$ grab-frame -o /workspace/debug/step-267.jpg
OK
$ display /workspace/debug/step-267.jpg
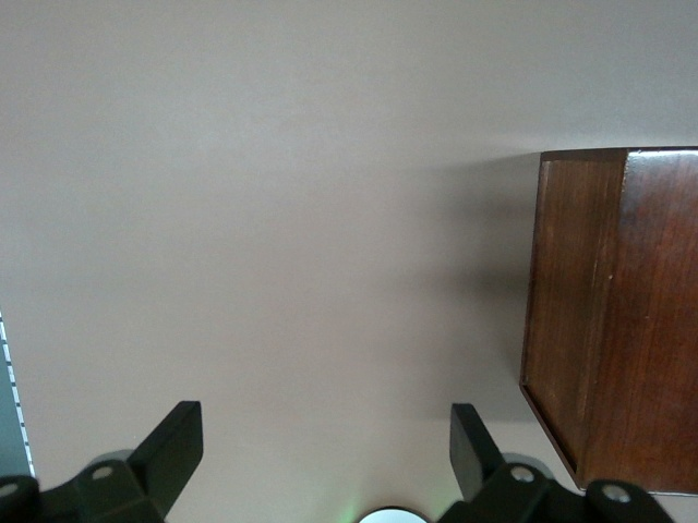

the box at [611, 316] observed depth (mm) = 389
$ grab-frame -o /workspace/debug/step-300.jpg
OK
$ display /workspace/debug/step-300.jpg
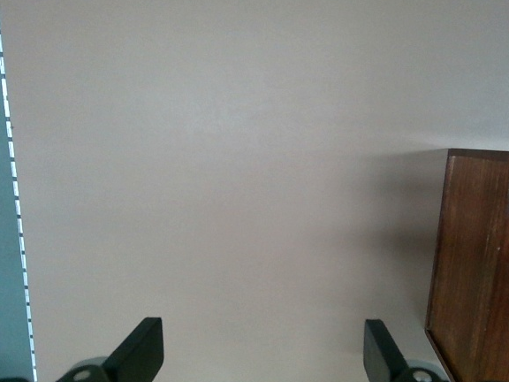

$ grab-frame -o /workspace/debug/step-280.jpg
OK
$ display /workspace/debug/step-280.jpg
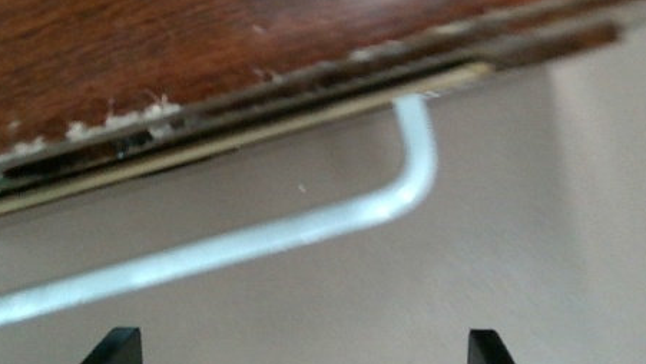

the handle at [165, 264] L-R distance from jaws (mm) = 39 to the left
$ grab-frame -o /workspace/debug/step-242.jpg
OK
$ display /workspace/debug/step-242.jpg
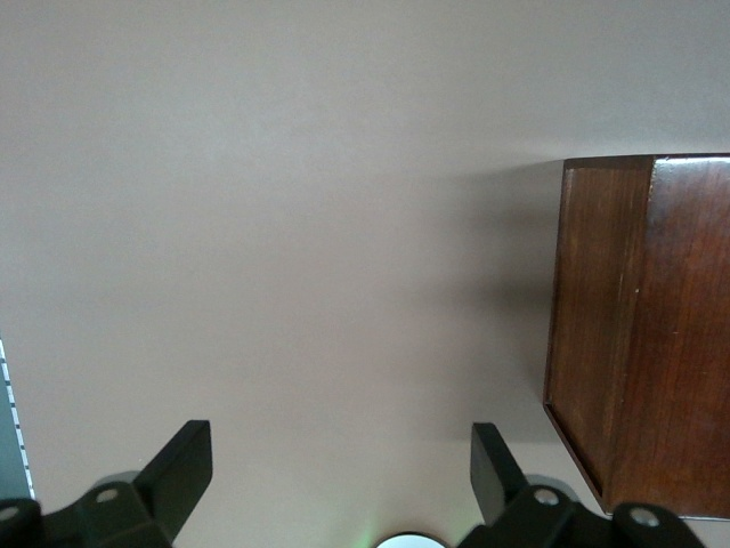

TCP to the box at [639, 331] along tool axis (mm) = 225
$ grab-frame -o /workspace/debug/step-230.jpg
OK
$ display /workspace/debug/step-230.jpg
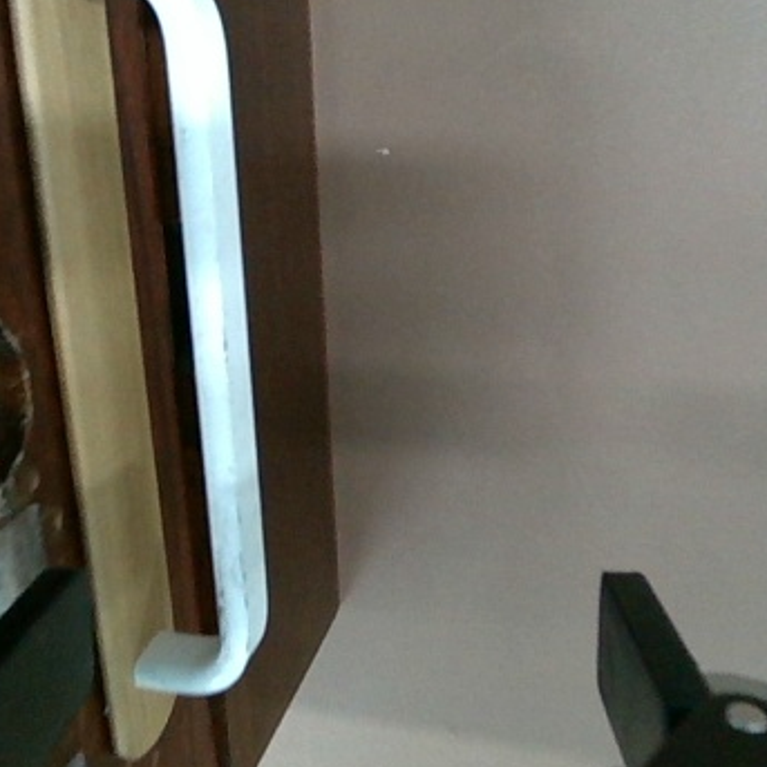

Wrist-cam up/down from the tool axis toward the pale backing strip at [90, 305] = up
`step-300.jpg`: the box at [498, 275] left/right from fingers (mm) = 268 to the right
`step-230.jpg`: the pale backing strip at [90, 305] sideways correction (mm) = 55 to the left
